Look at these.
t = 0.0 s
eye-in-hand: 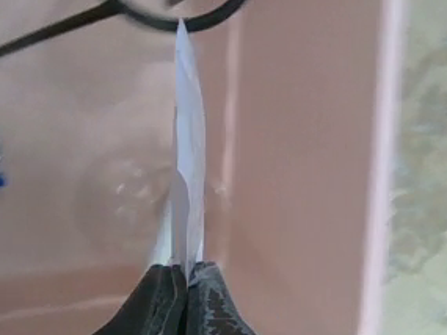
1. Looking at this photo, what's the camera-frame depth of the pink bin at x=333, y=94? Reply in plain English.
Close to 29.9 centimeters.
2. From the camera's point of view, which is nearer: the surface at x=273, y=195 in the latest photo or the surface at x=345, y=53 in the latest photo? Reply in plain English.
I'd say the surface at x=345, y=53 in the latest photo.
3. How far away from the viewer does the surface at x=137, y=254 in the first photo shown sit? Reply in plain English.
Estimated at 38.8 centimeters.
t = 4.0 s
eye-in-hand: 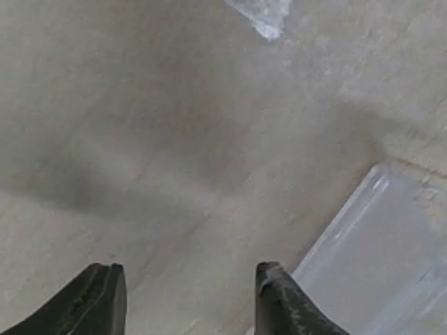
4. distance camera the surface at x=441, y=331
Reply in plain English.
The camera is 20.8 centimeters from the surface at x=441, y=331.
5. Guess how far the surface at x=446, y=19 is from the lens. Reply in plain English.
14.2 centimeters, roughly.
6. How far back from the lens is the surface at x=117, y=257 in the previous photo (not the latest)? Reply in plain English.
It's roughly 38.2 centimeters from the lens.
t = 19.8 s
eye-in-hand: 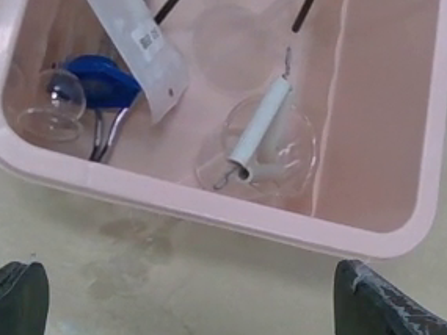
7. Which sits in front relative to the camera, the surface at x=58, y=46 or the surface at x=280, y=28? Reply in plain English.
Pretty sure it's the surface at x=58, y=46.
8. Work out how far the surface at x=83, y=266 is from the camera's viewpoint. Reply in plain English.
I'd estimate 40.6 centimeters.
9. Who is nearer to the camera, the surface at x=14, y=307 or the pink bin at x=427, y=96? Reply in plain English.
The nearer one is the surface at x=14, y=307.
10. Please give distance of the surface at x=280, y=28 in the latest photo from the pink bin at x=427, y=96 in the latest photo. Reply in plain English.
Approximately 16.8 centimeters.
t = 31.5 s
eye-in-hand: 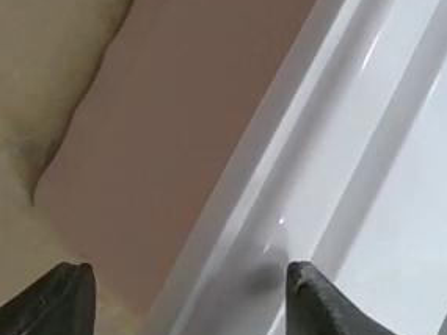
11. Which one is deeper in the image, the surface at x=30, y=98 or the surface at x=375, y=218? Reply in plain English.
The surface at x=30, y=98 is further.
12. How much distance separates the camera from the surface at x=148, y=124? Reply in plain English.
Roughly 23.5 centimeters from the viewpoint.
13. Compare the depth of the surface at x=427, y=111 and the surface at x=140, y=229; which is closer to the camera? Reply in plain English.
The surface at x=427, y=111, by the look of it.
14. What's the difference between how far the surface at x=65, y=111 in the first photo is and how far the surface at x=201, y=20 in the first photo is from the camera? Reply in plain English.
Looks like 10.2 centimeters.
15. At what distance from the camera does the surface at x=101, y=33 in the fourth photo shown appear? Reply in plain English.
28.5 centimeters from the camera.
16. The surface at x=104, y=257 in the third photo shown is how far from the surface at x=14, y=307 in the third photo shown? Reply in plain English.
I get 28.9 centimeters.
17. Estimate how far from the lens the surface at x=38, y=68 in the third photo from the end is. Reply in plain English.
It's 13.7 centimeters away.
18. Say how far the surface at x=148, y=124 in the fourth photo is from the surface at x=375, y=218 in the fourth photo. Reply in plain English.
9.6 centimeters or so.
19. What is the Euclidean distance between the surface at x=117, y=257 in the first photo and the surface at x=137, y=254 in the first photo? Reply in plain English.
Around 1.2 centimeters, point to point.
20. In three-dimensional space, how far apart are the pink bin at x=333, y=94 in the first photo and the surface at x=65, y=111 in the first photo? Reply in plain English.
It's about 14.3 centimeters.
